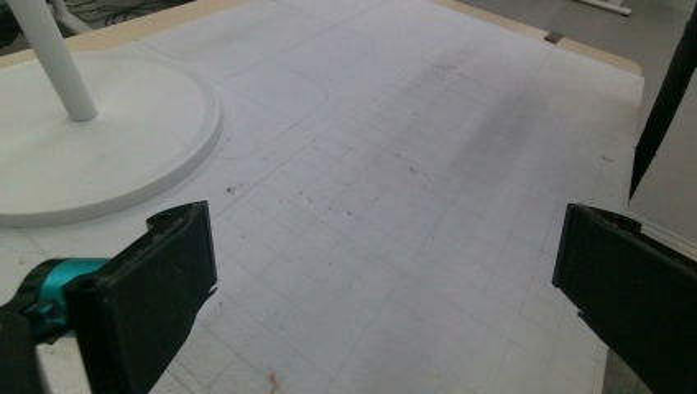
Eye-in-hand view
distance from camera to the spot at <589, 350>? About 8.4 in.
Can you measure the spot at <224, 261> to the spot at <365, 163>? Estimated: 5.4 in.
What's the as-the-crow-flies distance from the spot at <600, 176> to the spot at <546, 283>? Somewhere around 6.0 in.
